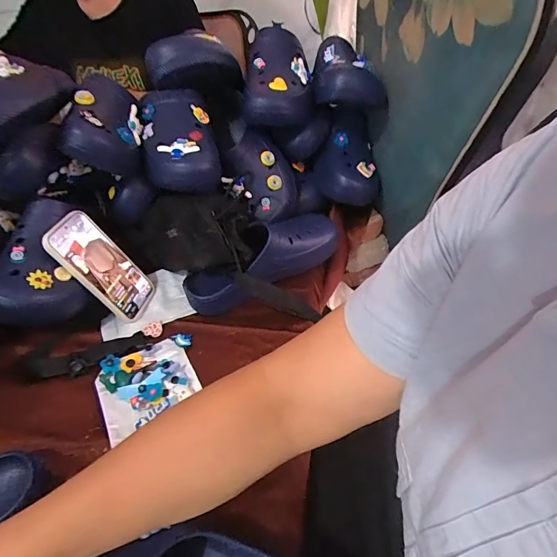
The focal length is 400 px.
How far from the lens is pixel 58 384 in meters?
0.54

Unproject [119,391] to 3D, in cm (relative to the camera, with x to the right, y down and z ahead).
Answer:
(-20.3, 14.4, 52.0)

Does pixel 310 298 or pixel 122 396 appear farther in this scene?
pixel 310 298

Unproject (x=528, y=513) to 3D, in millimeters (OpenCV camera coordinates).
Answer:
(116, 109, 188)

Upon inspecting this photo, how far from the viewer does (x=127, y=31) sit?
3.290 ft

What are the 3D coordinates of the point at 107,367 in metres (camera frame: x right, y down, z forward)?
(-0.228, 0.119, 0.543)

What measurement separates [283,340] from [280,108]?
0.36 meters

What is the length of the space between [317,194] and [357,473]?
1.473ft

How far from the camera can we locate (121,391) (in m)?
0.52

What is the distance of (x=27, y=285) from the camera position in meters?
0.51

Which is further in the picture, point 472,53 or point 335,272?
point 335,272

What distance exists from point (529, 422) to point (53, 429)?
0.51 m

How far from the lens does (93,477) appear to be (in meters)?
0.29

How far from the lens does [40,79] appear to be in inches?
20.60

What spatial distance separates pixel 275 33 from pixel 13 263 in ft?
1.72

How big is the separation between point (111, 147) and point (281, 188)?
0.27m

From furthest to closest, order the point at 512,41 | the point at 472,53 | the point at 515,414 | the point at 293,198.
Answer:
the point at 293,198 → the point at 472,53 → the point at 512,41 → the point at 515,414

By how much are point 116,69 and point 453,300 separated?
994 millimetres

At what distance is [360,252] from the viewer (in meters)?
0.79

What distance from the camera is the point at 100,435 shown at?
1.580 ft

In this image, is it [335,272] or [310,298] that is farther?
[335,272]

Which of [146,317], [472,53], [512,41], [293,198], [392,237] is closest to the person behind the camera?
[512,41]

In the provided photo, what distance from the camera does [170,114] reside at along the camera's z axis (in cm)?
60.7
